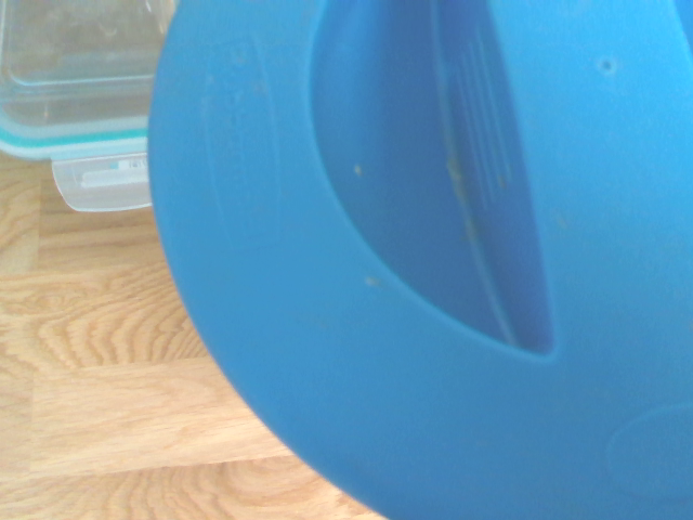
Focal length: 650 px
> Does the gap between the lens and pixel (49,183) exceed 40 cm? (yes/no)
No
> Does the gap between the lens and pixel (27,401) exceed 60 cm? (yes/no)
No
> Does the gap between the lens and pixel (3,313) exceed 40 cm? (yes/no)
No
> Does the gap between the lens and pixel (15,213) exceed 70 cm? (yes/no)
No
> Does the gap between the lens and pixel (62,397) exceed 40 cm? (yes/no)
No
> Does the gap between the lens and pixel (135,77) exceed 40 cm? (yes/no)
No
